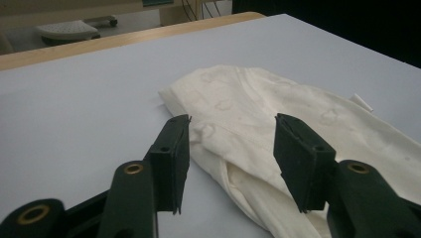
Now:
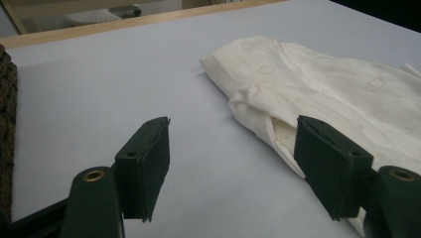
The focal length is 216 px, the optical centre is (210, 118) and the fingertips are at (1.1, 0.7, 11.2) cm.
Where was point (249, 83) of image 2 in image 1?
[205, 122]
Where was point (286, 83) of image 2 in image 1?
[242, 121]
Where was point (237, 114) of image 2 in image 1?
[194, 154]
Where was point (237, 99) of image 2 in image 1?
[193, 139]
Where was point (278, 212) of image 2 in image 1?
out of view
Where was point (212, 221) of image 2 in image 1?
out of view
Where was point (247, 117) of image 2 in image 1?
[203, 158]
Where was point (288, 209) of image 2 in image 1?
out of view
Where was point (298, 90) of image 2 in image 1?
[254, 129]
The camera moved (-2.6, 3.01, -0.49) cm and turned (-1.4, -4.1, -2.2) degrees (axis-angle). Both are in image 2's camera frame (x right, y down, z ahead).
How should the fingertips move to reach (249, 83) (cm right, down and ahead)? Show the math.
In image 1: (205, 122)
Lens distortion: small
With the camera's turn undone = (205, 122) rotated by (1.4, 4.1, 2.2) degrees = (220, 117)
Disparity in y = 117 - 83 = 34 px
Pixels from centre = 117 - 118 = -1 px
Depth = (focal length * move down - pixels from centre * move ahead) / disparity = (216 * 3.01 - (-1) * (-0.49)) / 34 = (650.16 - 0.49) / 34 = 649.67 / 34 = 19.1 cm
Right of the camera = (x - centre x) * depth / focal length = (249 - 210) * 19.1 / 216 = 3.4 cm
Down from the camera = (y - centre y) * depth / focal length = (83 - 118) * 19.1 / 216 = -3.1 cm
From the fingertips = (right, down, depth) - fingertips = (3.4, -3.1, 19.1) - (1.1, 0.7, 11.2) = (2.3, -3.8, 7.9) cm
Is that point where the fingertips would close? no
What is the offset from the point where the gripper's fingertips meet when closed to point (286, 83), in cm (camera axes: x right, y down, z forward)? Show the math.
In image 1: (242, 121)
Lens distortion: small
With the camera's turn undone = (242, 121) rotated by (1.4, 4.1, 2.2) degrees = (258, 117)
Disparity in y = 117 - 83 = 34 px
Pixels from centre = 117 - 118 = -1 px
Depth = (focal length * move down - pixels from centre * move ahead) / disparity = (216 * 3.01 - (-1) * (-0.49)) / 34 = (650.16 - 0.49) / 34 = 649.67 / 34 = 19.1 cm
Right of the camera = (x - centre x) * depth / focal length = (286 - 210) * 19.1 / 216 = 6.7 cm
Down from the camera = (y - centre y) * depth / focal length = (83 - 118) * 19.1 / 216 = -3.1 cm
From the fingertips = (right, down, depth) - fingertips = (6.7, -3.1, 19.1) - (1.1, 0.7, 11.2) = (5.6, -3.8, 7.9) cm
Is that point where the fingertips would close? no
